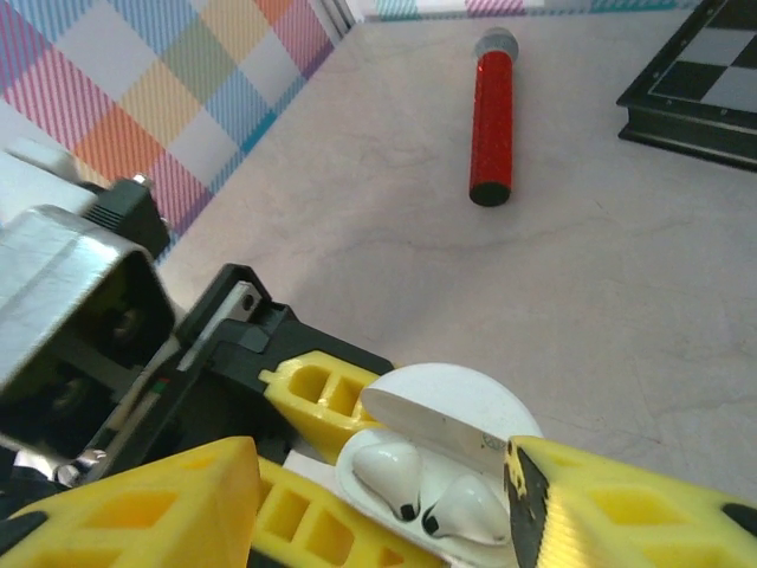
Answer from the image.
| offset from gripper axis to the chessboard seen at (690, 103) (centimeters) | right by 24.9; up by 4.1 |
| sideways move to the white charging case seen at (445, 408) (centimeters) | right by 1.5 |
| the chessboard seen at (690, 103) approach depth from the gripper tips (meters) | 0.326 |
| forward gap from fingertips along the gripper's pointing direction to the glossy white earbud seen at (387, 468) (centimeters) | 1.1 |
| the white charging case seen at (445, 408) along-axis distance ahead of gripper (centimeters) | 1.4 |
